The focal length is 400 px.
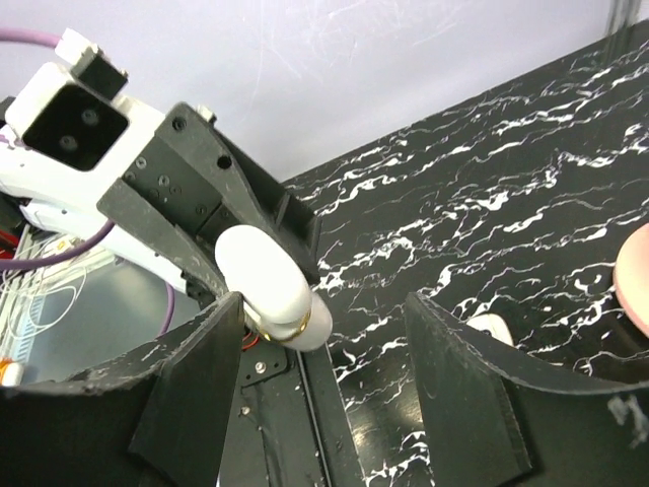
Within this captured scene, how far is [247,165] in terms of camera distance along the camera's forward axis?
0.220 m

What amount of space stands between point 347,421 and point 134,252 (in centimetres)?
30.8

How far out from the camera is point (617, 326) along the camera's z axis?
415 mm

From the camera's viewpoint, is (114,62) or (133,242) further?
(114,62)

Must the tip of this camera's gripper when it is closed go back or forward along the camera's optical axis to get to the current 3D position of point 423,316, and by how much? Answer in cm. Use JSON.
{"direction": "back", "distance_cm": 2.9}

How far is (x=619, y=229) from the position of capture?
1.563ft

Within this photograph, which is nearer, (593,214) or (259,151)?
(593,214)

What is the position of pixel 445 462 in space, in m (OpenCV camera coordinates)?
(0.029, 0.054, 0.099)

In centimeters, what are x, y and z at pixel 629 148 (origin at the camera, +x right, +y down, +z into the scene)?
(41.3, -13.6, 53.9)

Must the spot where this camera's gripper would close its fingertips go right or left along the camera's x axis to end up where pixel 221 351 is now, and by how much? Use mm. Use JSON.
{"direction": "left", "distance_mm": 29}

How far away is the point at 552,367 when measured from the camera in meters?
0.076

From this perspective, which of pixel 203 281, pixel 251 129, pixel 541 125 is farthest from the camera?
pixel 251 129

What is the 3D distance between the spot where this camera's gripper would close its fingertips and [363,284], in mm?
404

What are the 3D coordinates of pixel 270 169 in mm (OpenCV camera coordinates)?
(-113, -151, 770)

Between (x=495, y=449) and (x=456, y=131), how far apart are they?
0.670 meters

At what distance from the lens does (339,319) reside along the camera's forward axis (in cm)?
52.9

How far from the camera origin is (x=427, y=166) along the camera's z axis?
2.105 feet

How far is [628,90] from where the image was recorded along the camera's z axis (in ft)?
1.967

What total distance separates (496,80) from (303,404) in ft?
2.091

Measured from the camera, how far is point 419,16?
2.062 feet

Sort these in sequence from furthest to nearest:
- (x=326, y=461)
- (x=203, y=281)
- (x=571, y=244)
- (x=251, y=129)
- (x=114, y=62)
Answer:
(x=251, y=129) → (x=114, y=62) → (x=571, y=244) → (x=326, y=461) → (x=203, y=281)

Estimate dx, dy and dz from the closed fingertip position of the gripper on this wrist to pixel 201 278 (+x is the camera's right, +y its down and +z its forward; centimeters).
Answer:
(-5.9, -0.5, 4.0)

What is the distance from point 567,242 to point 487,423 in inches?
19.52

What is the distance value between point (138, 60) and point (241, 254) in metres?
0.564

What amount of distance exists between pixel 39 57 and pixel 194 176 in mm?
530

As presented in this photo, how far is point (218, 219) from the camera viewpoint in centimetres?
23.0
